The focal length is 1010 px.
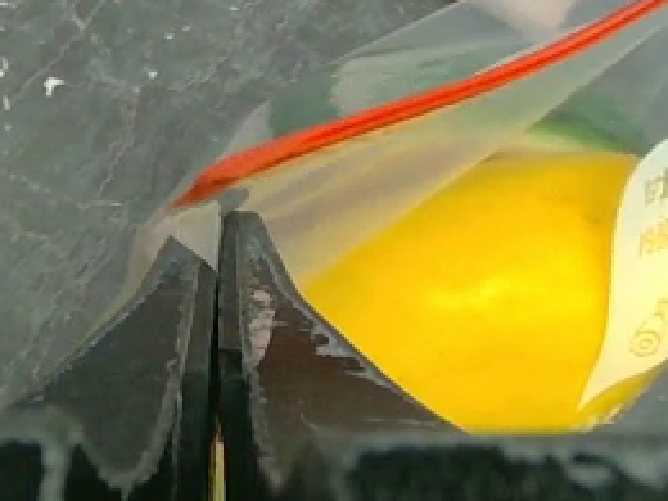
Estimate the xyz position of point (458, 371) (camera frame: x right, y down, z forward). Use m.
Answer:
(0.024, 0.023, 0.206)

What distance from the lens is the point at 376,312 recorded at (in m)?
0.20

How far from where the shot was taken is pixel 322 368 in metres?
0.09

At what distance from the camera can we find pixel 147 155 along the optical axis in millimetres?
417

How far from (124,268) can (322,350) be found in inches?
11.86

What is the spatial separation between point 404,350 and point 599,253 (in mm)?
45

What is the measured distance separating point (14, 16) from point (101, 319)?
0.16 m

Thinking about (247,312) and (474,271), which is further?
(474,271)

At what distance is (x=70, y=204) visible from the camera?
1.290 feet

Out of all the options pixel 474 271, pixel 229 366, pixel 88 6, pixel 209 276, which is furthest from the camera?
pixel 88 6

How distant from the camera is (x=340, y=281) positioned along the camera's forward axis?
204mm

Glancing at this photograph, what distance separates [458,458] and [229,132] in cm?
41.1

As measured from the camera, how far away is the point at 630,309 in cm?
21.6

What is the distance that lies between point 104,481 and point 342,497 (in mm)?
12

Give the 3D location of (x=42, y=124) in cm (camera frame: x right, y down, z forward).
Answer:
(-12.2, -5.2, 40.9)

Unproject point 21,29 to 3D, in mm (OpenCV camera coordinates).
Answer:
(-140, -98, 432)

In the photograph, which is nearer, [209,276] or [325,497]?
[325,497]

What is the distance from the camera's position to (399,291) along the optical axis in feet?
0.67

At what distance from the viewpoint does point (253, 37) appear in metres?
0.47

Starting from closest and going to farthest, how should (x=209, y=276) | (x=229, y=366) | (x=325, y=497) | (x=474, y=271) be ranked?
1. (x=325, y=497)
2. (x=229, y=366)
3. (x=209, y=276)
4. (x=474, y=271)

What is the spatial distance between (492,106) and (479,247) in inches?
1.12

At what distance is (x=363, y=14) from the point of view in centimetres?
50.8
